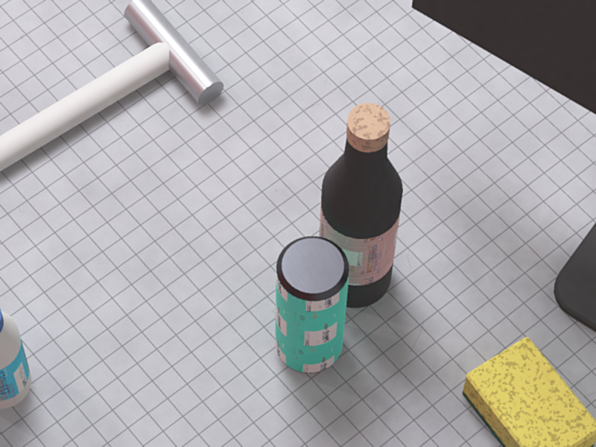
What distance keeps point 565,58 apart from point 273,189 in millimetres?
288

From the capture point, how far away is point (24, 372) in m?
1.358

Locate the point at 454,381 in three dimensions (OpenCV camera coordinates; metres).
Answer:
(0.122, 0.123, 1.395)

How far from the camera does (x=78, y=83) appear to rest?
1.524m

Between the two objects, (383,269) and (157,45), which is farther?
(157,45)

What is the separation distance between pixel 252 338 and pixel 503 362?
19.9cm

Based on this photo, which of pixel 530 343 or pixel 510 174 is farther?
pixel 510 174

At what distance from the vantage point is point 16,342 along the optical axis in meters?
1.315

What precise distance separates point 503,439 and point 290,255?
224 millimetres

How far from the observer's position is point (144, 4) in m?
1.532

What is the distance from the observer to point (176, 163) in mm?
1487

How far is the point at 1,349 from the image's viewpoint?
1.304 m

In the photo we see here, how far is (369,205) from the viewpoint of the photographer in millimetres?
1292

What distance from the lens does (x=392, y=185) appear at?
4.250ft

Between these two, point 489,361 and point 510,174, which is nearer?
point 489,361

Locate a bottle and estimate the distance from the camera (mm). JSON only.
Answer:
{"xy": [363, 205], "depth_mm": 1292}

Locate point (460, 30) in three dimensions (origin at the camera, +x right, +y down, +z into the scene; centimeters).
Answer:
(12.5, -14.7, 136.7)

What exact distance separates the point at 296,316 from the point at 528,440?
19.9 centimetres
